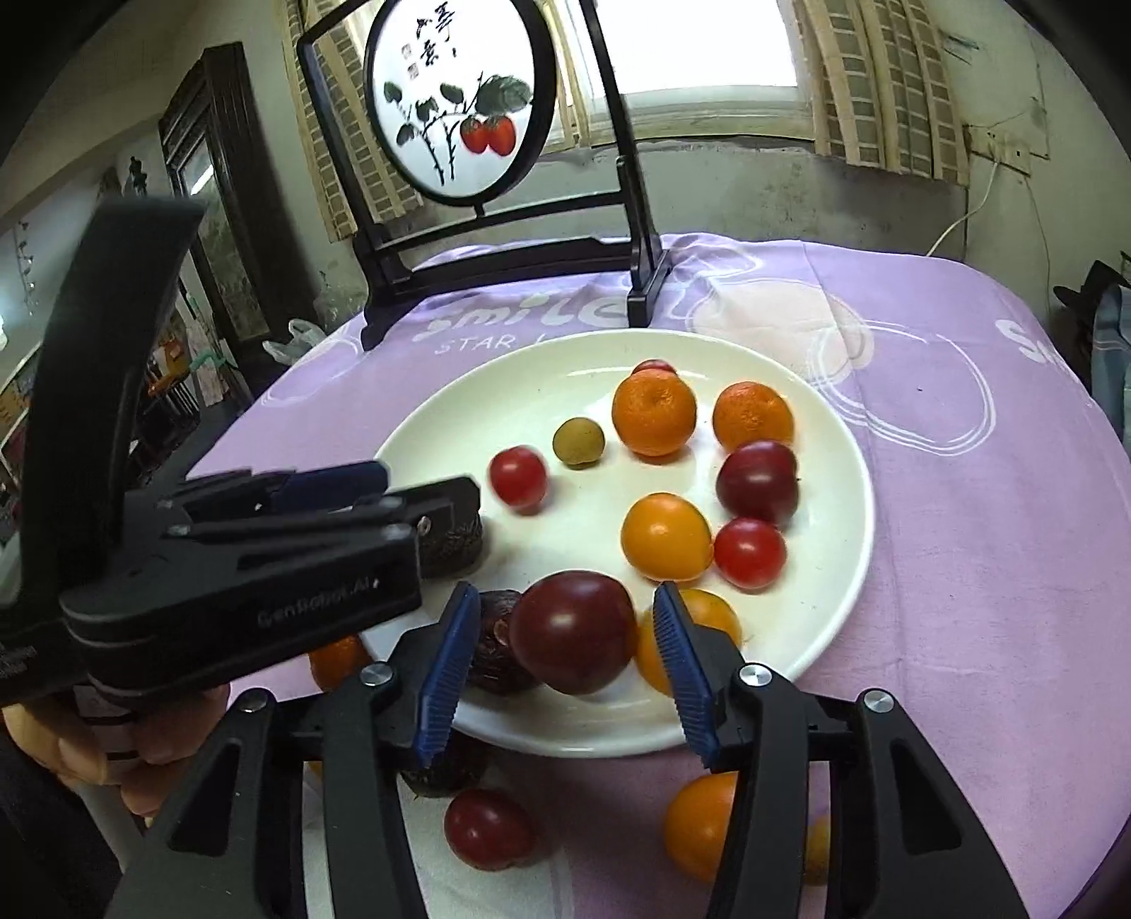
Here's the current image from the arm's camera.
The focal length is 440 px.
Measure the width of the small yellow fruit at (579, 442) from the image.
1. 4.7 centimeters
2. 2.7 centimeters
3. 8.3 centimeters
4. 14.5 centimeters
2
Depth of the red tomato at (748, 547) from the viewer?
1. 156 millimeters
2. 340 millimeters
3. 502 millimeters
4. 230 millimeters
1
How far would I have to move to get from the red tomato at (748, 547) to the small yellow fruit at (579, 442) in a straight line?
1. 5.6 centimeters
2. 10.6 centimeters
2
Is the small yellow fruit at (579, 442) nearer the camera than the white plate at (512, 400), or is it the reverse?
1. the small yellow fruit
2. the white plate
1
